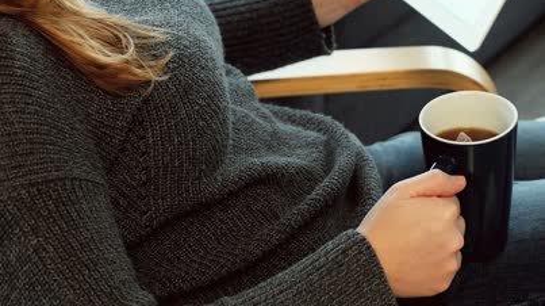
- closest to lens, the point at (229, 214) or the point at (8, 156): point at (8, 156)
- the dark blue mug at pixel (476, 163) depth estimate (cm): 111.4
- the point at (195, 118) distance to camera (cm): 115.3
